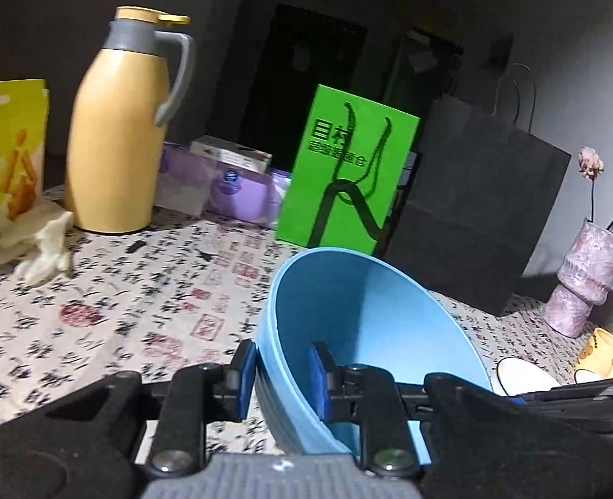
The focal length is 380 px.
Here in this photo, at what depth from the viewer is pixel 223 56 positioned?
313.1cm

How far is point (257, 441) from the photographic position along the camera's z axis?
267 mm

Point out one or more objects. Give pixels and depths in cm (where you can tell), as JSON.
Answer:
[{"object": "yellow mug", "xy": [606, 355]}, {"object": "light blue bowl", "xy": [378, 315], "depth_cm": 24.8}]

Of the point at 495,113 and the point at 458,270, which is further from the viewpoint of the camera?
the point at 495,113

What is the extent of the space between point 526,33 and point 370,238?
2080mm

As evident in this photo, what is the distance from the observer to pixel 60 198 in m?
0.529

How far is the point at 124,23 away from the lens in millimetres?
396

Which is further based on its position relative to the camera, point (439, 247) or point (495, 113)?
point (495, 113)

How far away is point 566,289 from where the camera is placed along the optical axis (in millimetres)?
690

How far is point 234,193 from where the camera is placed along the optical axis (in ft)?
2.176

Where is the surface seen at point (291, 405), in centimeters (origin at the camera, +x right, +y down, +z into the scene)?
(-0.5, 5.7, 13.1)

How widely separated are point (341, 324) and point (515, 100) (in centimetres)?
221.1

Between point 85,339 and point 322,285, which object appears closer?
point 322,285

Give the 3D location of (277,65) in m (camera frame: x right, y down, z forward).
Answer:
(-0.283, -1.912, 3.626)

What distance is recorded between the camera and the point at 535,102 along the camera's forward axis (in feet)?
5.321

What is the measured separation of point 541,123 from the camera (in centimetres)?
154.9

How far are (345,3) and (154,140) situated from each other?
12.210ft

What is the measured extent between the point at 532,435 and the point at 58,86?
3.357 metres
